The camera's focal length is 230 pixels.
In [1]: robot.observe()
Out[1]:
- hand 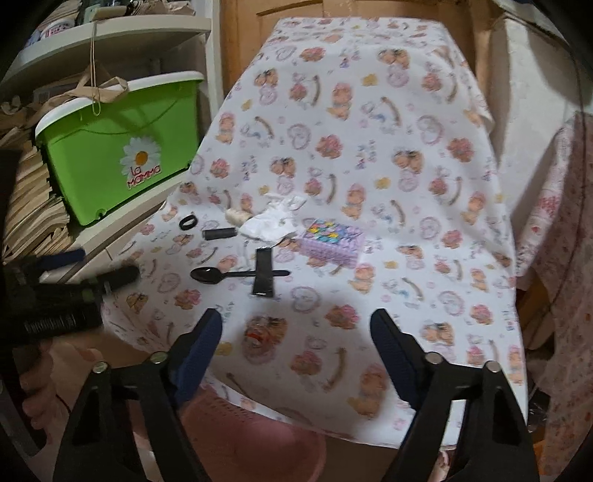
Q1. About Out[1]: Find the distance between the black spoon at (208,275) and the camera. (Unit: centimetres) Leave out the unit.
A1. 25.5

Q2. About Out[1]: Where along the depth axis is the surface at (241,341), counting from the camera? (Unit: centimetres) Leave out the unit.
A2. 19.2

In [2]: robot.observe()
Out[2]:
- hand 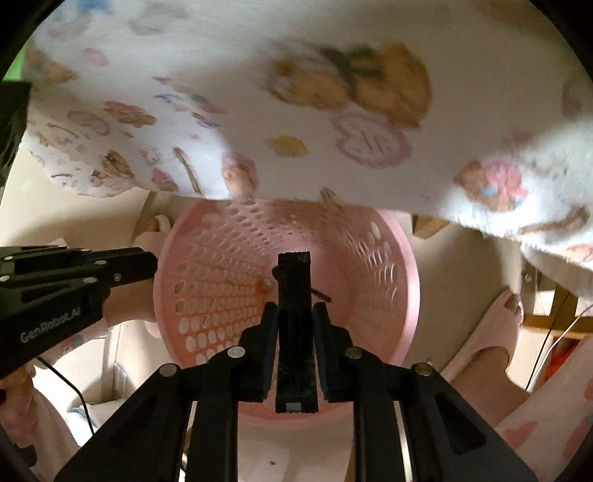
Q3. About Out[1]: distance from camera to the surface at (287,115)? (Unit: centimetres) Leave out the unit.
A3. 26.3

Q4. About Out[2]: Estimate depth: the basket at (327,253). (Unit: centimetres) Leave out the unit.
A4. 38.4

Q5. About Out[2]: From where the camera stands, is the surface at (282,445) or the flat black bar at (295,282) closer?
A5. flat black bar at (295,282)

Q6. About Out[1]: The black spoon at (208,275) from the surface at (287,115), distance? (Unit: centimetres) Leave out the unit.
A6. 22.7

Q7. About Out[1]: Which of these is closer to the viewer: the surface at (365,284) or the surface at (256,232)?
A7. surface at (365,284)

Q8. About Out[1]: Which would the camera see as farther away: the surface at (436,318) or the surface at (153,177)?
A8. surface at (153,177)

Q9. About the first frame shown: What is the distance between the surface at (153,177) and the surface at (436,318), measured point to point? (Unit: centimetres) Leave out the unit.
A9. 62.1

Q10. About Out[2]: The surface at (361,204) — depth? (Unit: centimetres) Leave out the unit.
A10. 8.9

